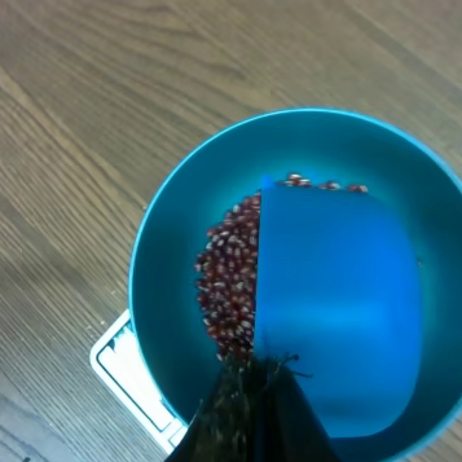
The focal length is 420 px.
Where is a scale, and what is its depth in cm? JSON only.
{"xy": [117, 360], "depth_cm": 28.0}
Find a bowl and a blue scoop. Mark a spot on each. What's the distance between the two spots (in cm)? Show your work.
Bowl: pixel (324, 143), depth ≈ 22.1 cm
Blue scoop: pixel (338, 282), depth ≈ 10.7 cm
Gap in the image plane ≈ 6.1 cm
Depth gap = 22.1 − 10.7 = 11.4 cm
Distance = √(gap in the image plane² + depth gap²) = √(6.1² + 11.4²) = 12.9 cm
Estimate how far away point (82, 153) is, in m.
0.315
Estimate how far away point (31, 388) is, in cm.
29.9
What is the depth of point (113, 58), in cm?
32.1
